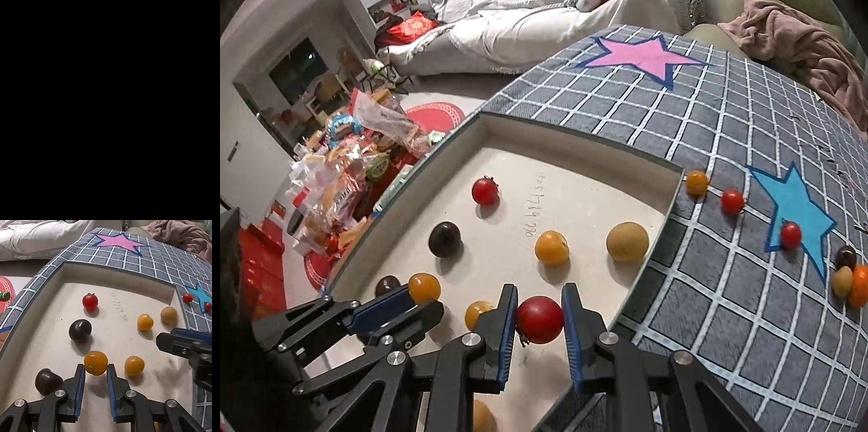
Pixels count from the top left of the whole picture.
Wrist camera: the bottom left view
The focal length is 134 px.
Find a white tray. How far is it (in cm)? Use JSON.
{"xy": [116, 289], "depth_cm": 21.9}
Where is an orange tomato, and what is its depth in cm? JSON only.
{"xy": [95, 363], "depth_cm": 11.4}
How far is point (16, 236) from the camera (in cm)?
83.3
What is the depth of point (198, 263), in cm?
38.9
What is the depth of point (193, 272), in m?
0.32
